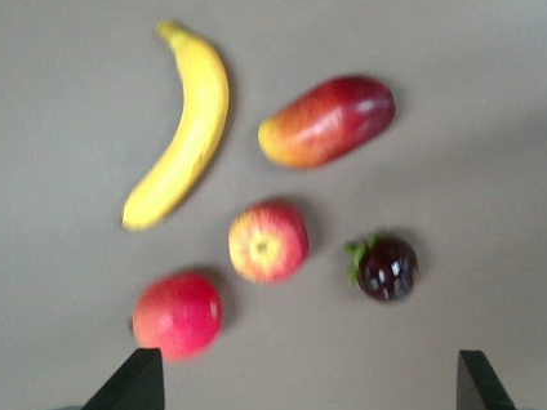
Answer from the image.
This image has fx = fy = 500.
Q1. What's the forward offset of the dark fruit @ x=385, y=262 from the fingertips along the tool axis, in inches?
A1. around 10.8 in

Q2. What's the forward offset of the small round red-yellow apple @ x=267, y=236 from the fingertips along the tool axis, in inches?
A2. around 10.3 in

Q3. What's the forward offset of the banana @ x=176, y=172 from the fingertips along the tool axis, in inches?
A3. around 11.2 in

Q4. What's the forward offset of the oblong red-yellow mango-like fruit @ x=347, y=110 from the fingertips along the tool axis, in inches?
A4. around 10.1 in

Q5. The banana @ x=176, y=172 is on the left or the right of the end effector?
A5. left

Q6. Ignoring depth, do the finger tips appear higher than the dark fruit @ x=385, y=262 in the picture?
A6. no

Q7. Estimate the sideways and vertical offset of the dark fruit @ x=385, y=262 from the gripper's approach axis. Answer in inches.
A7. 1.9 in to the right and 1.1 in down

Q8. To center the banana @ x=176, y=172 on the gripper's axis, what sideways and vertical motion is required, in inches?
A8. 5.4 in to the left and 2.0 in up

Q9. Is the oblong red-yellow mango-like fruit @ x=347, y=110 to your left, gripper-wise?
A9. no

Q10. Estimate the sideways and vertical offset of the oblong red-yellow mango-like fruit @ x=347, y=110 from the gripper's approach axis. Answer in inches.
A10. 0.6 in to the right and 4.1 in up

